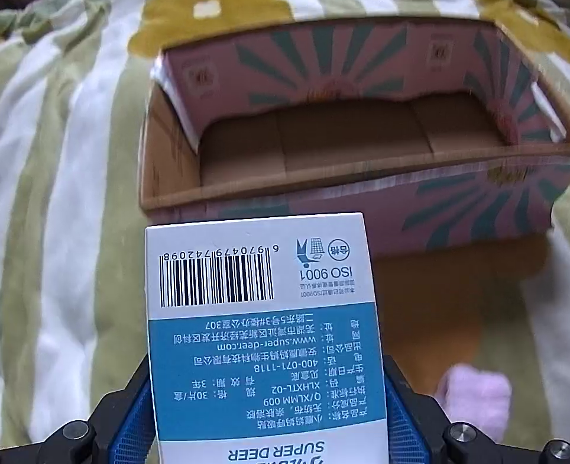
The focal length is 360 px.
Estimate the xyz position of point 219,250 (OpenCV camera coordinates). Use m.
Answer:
(-0.019, 0.005, 0.102)

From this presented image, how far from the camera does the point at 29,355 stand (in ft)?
0.776

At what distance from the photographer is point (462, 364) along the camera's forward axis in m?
0.221

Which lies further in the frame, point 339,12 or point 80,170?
point 339,12

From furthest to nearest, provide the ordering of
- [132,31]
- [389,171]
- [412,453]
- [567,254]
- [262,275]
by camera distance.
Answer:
[132,31] > [567,254] > [389,171] > [262,275] > [412,453]

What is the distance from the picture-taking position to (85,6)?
0.506 metres

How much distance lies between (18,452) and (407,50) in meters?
0.376

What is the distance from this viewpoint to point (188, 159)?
291 millimetres

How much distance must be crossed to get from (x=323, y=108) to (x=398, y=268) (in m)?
0.180

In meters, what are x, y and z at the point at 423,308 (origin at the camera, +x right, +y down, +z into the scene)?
(0.102, 0.053, 0.246)

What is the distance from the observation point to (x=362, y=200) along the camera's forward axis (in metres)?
0.213

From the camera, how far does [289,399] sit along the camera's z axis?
9.1 centimetres

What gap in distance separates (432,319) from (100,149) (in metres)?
0.349

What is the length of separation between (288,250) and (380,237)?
156mm

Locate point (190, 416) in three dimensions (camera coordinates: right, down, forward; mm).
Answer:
(-26, 49, 86)

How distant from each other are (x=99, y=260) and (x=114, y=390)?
0.380 ft

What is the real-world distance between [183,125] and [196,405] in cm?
26.2

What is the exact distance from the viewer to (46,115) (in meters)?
0.368

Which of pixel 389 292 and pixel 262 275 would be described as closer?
pixel 262 275

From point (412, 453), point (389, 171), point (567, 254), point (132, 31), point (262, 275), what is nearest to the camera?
point (412, 453)

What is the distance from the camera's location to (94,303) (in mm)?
263

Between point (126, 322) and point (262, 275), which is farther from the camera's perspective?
point (126, 322)

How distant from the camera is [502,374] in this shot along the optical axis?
0.213 m
